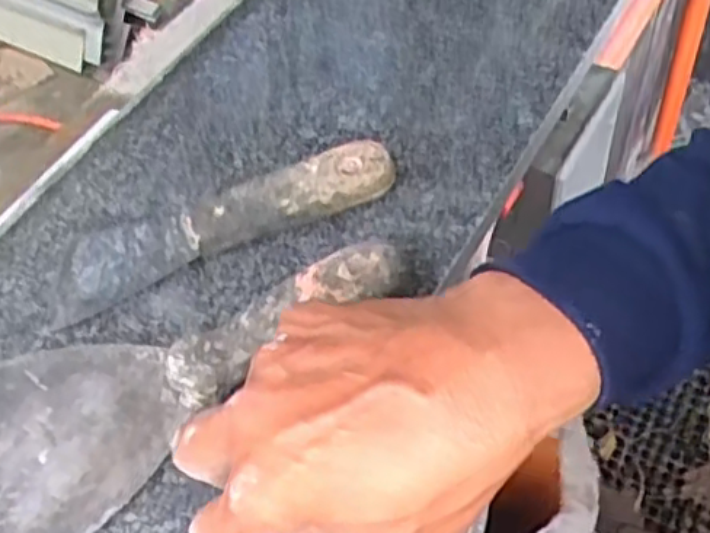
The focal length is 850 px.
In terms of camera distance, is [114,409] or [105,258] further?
[105,258]

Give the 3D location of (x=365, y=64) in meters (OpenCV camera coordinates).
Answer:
(0.006, -0.115, 0.488)

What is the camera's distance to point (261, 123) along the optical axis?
1.534 ft

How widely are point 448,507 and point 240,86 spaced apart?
30.3 cm

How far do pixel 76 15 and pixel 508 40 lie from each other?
2.129 meters

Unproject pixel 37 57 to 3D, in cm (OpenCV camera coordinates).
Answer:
(-88.4, -58.2, 242.4)

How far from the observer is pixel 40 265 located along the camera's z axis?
420 millimetres

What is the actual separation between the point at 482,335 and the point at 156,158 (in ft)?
0.831

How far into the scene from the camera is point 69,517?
34.0cm

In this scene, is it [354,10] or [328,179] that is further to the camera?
[354,10]

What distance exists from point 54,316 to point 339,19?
0.244m

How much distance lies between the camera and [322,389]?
0.268 m

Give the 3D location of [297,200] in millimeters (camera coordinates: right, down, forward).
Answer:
(-27, -32, 410)

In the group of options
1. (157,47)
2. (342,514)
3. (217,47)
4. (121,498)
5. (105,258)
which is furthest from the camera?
(157,47)

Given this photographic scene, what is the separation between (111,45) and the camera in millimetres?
2415

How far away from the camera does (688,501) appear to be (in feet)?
4.733

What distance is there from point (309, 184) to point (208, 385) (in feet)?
0.375

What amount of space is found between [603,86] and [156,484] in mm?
419

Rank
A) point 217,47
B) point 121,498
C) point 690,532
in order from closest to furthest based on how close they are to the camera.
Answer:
point 121,498 → point 217,47 → point 690,532

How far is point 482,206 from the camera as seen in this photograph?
0.421 metres

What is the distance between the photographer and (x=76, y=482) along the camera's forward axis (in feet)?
1.135

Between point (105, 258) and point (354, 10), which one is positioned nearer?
point (105, 258)

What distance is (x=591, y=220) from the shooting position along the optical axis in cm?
29.3
